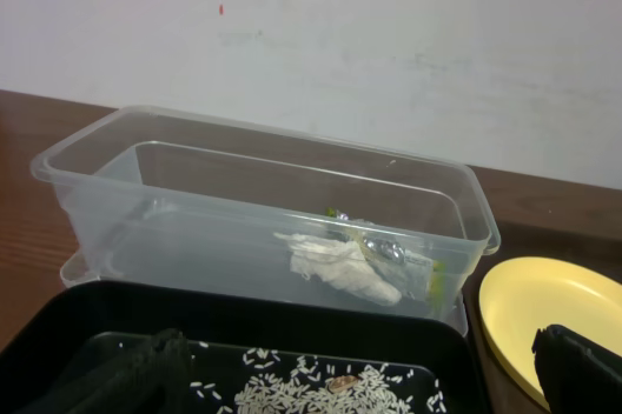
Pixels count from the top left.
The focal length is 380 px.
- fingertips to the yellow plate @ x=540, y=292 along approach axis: 0.226 metres.
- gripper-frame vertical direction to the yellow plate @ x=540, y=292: Down.
